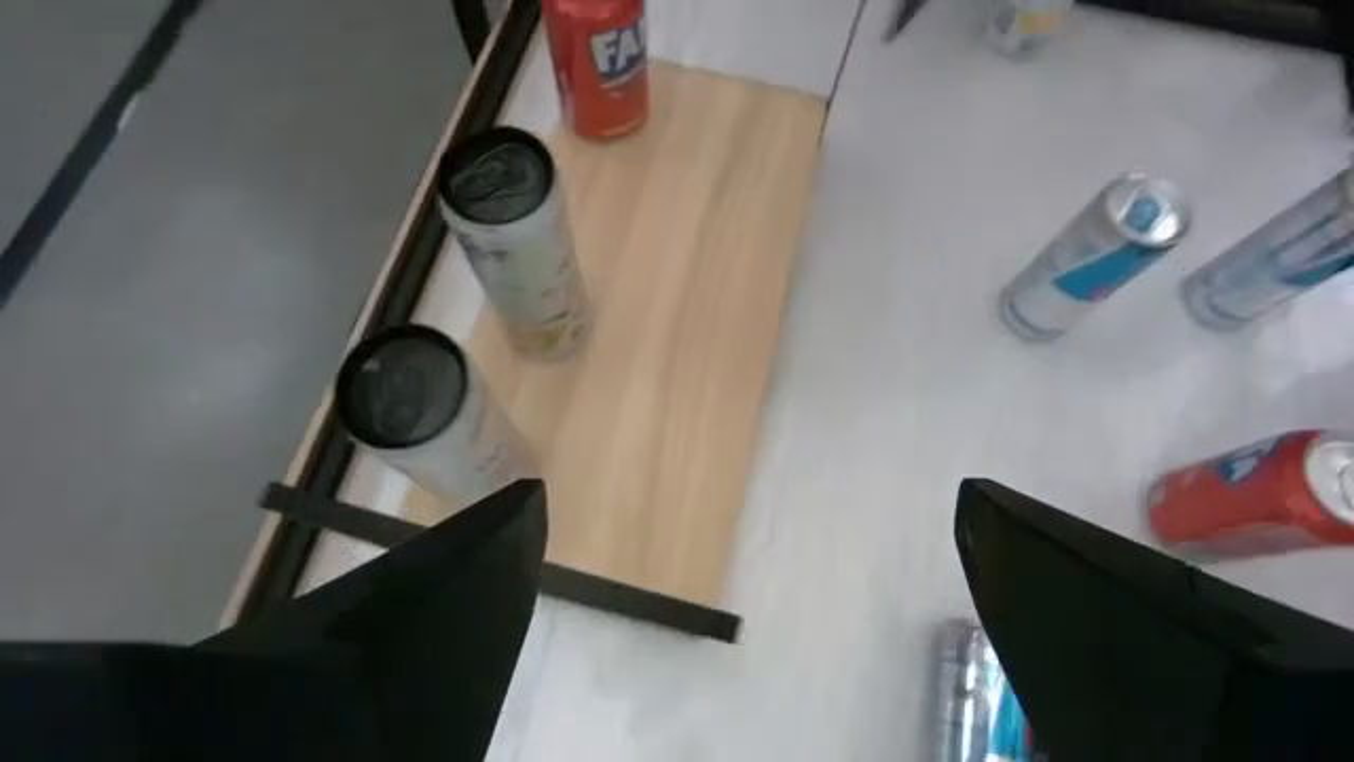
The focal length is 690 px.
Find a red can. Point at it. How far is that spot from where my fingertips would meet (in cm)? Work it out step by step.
Where the fingertips would meet: pixel (746, 507), depth ~ 11.0 cm
Red can: pixel (597, 64), depth ~ 43.1 cm
Forward = object depth - fingertip depth = 43.1 - 11.0 = 32.1 cm
Right of the fingertips ~ -6.4 cm
Down from the fingertips ~ -22.3 cm
Distance = sqrt(forward**2 + right**2 + down**2) = sqrt(32.1**2 + (-6.4)**2 + (-22.3)**2) = 39.6 cm
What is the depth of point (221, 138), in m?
1.52
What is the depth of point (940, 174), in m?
0.56
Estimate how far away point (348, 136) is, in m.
1.54
